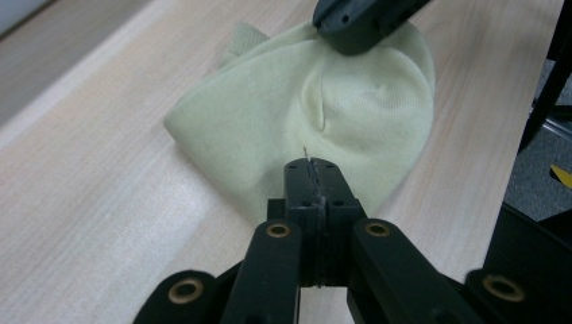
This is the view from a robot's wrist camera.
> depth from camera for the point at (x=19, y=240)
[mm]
Relative to the camera, the point at (x=19, y=240) sits at a depth of 108 mm.
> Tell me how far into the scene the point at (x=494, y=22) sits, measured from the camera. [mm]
Along the camera's viewing axis, the point at (x=494, y=22) is 177 mm out.
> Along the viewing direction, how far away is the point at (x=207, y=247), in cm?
Along the camera's viewing axis, the point at (x=207, y=247) is 11.5 cm out.
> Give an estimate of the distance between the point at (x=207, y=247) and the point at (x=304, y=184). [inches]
Straight-line distance, the point at (x=207, y=247) to the point at (x=304, y=184): 2.2 in.
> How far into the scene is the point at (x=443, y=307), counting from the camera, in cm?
The point at (x=443, y=307) appears at a camera distance of 4.6 cm.
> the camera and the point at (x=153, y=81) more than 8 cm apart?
yes
